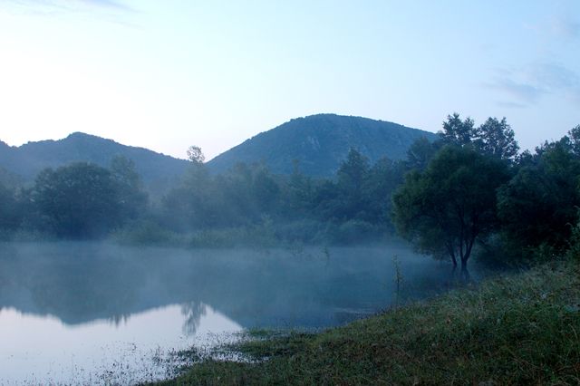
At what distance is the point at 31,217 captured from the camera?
61594 mm

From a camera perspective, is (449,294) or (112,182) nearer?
(449,294)

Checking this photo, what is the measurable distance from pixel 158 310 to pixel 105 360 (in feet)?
28.5

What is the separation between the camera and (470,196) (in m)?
33.1

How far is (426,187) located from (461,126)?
37875 millimetres

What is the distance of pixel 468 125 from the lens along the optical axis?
69.3 m

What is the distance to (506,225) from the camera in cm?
2855

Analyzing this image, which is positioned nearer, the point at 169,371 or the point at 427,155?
the point at 169,371

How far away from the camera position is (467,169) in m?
33.1

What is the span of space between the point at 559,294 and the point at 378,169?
62.4 metres

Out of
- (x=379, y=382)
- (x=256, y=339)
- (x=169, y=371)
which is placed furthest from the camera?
(x=256, y=339)

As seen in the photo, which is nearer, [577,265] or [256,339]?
[577,265]

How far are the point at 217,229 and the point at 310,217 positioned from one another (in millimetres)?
9798

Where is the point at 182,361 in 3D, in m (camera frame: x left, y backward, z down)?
(2.03, -11.73, 3.20)

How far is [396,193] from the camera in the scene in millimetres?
35750

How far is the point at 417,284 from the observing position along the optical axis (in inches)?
1094

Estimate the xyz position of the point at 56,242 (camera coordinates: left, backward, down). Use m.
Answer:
(22.90, -60.78, 4.85)

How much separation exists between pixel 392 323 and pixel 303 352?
2.10 m

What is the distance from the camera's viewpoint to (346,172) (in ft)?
230

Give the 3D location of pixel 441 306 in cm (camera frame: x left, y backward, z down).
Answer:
(-302, -1234, 227)

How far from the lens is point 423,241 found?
35.6 meters

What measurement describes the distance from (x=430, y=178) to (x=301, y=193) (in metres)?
34.9

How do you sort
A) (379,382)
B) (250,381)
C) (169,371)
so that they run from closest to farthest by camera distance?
1. (379,382)
2. (250,381)
3. (169,371)
